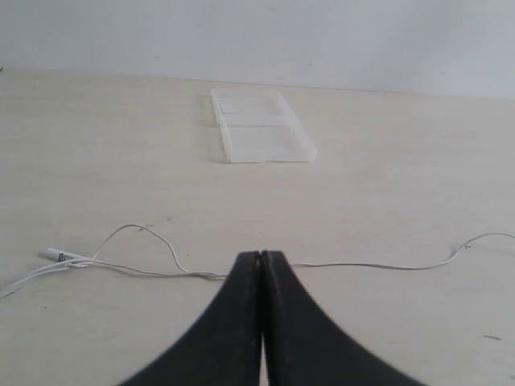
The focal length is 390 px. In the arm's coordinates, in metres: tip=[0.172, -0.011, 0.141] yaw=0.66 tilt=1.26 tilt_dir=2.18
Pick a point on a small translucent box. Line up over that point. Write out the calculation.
Small translucent box: pixel (261, 130)
Spot straight below the gripper: below the image
Gap right in the image ≈ 0.037 m
Gap up in the image ≈ 0.387 m
Image right, in the arm's axes = (cos(yaw), sin(yaw)) = (cos(0.66), sin(0.66)) = (0.790, 0.613)
Image up, in the arm's axes = (-sin(yaw), cos(yaw)) = (-0.613, 0.790)
Move = gap right × image right + gap up × image up = 0.037 × (0.790, 0.613) + 0.387 × (-0.613, 0.790) = (-0.208, 0.328) m
Target = tip + move = (0.172, -0.011) + (-0.208, 0.328) = (-0.036, 0.317) m
Distance to move = √((-0.208)² + 0.328²) = 0.388 m
Lined up before the move (within 0.02 m)? 0.388 ≥ 0.02, so no
